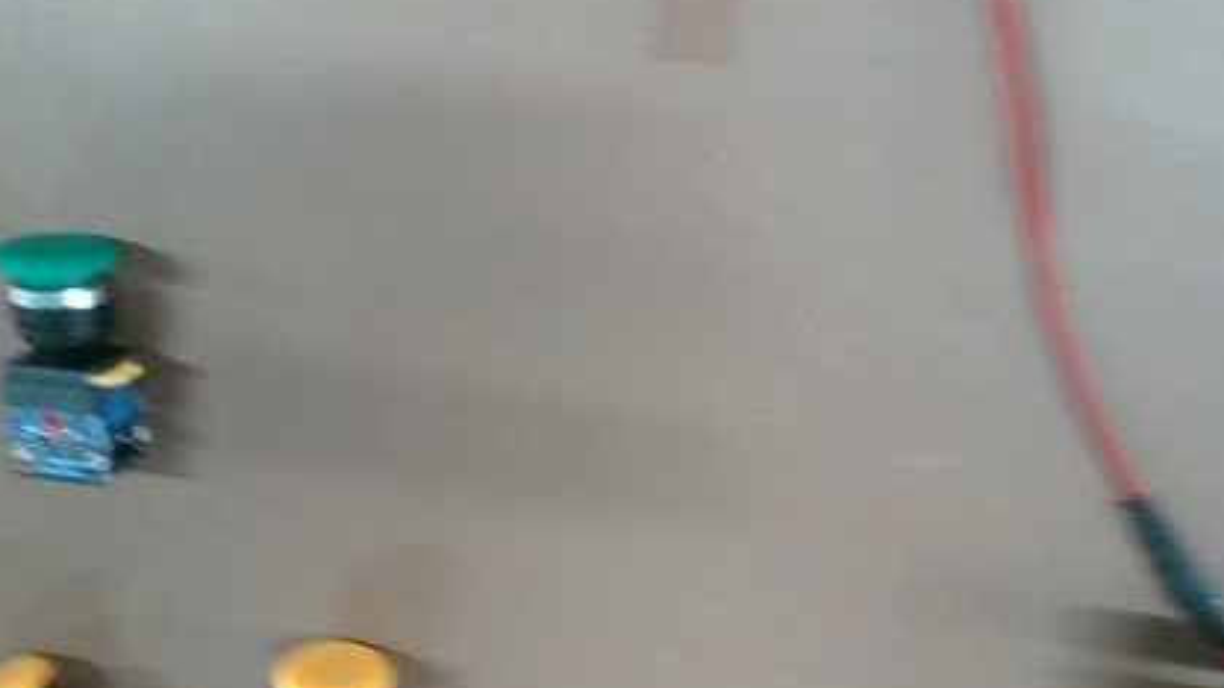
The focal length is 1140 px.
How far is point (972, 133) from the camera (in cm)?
32.6
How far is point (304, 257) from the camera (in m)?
0.369
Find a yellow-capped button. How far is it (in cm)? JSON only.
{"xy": [328, 677], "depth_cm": 39.8}
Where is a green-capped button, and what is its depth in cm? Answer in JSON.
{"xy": [39, 260], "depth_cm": 35.6}
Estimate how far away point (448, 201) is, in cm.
35.6
